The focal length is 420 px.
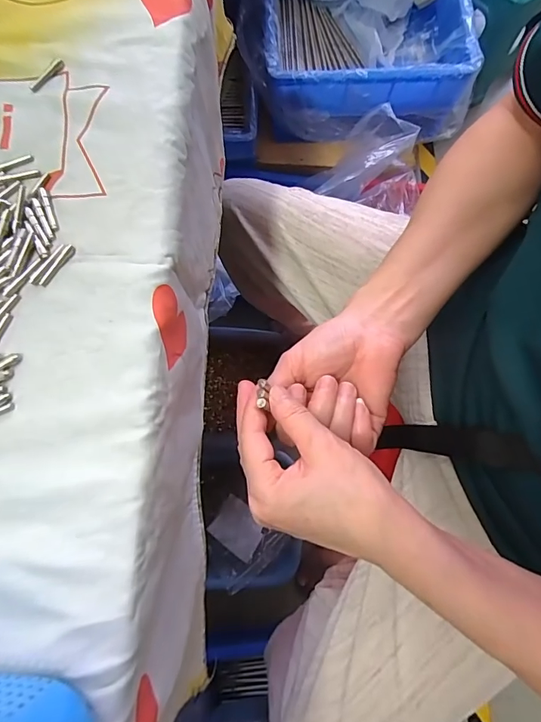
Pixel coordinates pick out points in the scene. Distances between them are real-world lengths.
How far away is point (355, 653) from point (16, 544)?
0.371m

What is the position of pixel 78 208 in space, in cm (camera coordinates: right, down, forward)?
(-11.9, -9.7, 25.4)

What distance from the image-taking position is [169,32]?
26.6 cm

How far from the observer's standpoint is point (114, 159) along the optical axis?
254 mm

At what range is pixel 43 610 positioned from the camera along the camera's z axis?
0.225 meters

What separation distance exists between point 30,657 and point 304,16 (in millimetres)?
1122

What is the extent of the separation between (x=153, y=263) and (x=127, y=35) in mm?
172

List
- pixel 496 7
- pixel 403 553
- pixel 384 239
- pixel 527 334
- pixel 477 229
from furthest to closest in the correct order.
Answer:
pixel 496 7 > pixel 384 239 > pixel 477 229 > pixel 527 334 > pixel 403 553

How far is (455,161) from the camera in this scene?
288 millimetres

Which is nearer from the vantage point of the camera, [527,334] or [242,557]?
[527,334]

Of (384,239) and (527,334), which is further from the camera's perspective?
(384,239)

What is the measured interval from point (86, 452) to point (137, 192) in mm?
154

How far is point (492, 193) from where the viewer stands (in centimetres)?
28.4

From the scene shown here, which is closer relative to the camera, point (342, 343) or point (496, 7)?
point (342, 343)

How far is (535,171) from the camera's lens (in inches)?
11.07

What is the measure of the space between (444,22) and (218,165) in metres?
0.797

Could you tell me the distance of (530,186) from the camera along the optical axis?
286 mm

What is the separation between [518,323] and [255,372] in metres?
0.692

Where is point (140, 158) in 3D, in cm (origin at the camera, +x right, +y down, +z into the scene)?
(-8.2, -12.9, 25.3)

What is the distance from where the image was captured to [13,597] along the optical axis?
22.5 centimetres

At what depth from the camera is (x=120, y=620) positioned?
225mm

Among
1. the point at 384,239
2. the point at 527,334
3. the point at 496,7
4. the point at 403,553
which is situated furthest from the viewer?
the point at 496,7

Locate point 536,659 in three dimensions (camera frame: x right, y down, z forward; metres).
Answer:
(0.124, 0.136, 0.216)
